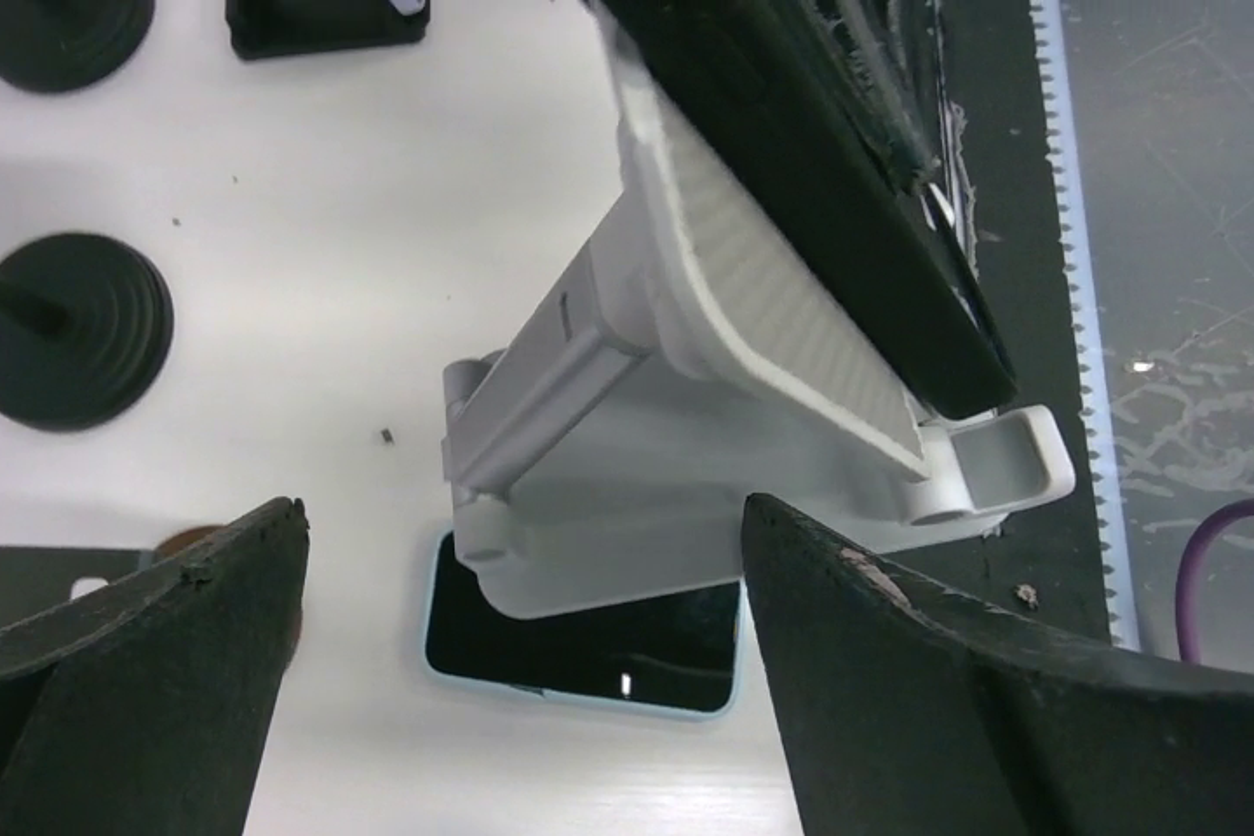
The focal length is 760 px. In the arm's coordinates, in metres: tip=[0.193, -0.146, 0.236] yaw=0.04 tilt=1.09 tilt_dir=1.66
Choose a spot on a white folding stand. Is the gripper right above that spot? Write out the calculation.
White folding stand: at (610, 460)
Going straight down, the gripper lands at: (525, 515)
Offset right in the image ≈ 0.017 m
Offset up in the image ≈ 0.011 m
Image right, in the arm's axes = (cos(yaw), sin(yaw)) = (cos(0.04), sin(0.04)) = (0.999, 0.040)
Image up, in the arm's axes = (-sin(yaw), cos(yaw)) = (-0.040, 0.999)
Move = offset right × image right + offset up × image up = 0.017 × (0.999, 0.040) + 0.011 × (-0.040, 0.999) = (0.017, 0.012) m
New position = tip + move = (0.193, -0.146) + (0.017, 0.012) = (0.210, -0.134) m
Length of the move = √(0.017² + 0.012²) = 0.021 m
Lined up (within 0.02 m)? 0.021 ≥ 0.02, so no
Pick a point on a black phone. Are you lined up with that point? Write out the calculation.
Black phone: at (641, 653)
Going straight down, the gripper lands at: (525, 515)
Offset right in the image ≈ 0.031 m
Offset up in the image ≈ -0.048 m
Image right, in the arm's axes = (cos(yaw), sin(yaw)) = (cos(0.04), sin(0.04)) = (0.999, 0.040)
Image up, in the arm's axes = (-sin(yaw), cos(yaw)) = (-0.040, 0.999)
Move = offset right × image right + offset up × image up = 0.031 × (0.999, 0.040) + (-0.048) × (-0.040, 0.999) = (0.033, -0.047) m
New position = tip + move = (0.193, -0.146) + (0.033, -0.047) = (0.226, -0.193) m
Length of the move = √(0.033² + (-0.047)²) = 0.057 m
Lined up (within 0.02 m)? 0.057 ≥ 0.02, so no
